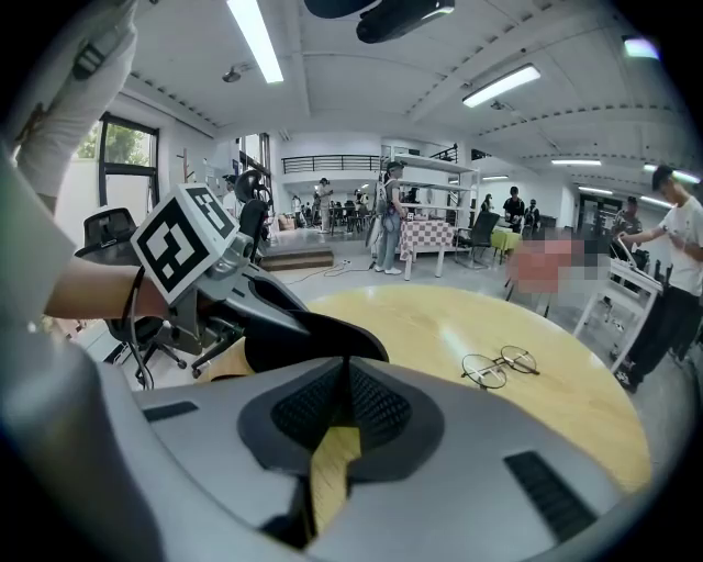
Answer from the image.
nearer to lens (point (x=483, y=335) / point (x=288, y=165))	Point (x=483, y=335).
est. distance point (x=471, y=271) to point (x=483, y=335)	2.72 meters.
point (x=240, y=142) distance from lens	3.01 meters.
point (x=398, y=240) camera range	2.24 meters.
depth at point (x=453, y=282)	1.97 meters.
